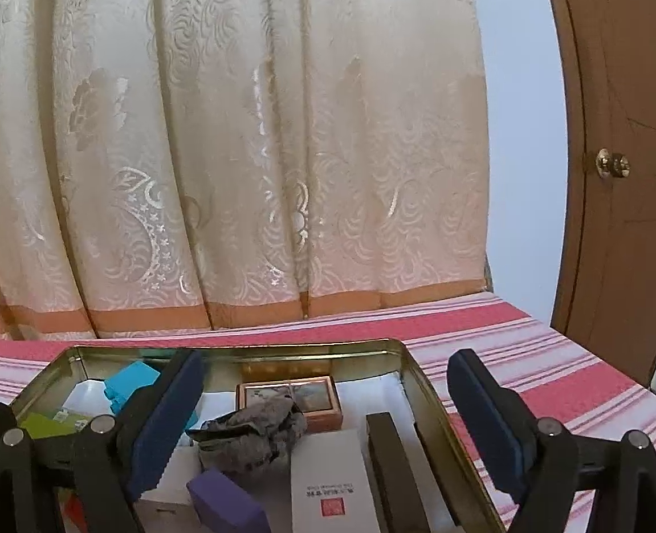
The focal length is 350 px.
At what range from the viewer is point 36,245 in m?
0.302

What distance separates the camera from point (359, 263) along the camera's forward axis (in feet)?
1.328

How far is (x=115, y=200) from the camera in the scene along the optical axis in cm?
32.0

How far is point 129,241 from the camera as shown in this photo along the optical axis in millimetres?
338

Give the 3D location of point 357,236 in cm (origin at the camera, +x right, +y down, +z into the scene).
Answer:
(3.3, -3.4, 38.9)

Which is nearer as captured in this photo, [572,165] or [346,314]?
[346,314]

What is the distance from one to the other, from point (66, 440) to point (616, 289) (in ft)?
3.185

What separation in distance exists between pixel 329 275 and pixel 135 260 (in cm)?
22.1

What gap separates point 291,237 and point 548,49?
1.892 feet

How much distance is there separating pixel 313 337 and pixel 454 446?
0.771 ft

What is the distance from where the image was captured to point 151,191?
1.065ft

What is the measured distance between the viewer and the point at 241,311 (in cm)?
40.2

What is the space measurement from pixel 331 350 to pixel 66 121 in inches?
14.65

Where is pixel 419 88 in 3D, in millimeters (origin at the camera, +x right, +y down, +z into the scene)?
(102, -198, 344)

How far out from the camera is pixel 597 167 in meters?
0.539

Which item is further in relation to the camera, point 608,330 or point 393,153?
point 608,330

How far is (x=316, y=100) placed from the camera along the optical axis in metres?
0.316

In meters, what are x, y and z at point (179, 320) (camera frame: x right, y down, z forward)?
(-0.175, 0.064, 0.383)

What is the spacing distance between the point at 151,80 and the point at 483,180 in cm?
40.1

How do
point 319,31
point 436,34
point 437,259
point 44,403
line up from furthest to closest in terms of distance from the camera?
point 437,259 → point 436,34 → point 319,31 → point 44,403

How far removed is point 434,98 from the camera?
352 mm

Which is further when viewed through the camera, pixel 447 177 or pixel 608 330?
pixel 608 330

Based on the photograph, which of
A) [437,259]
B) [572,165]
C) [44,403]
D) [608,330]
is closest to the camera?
[44,403]
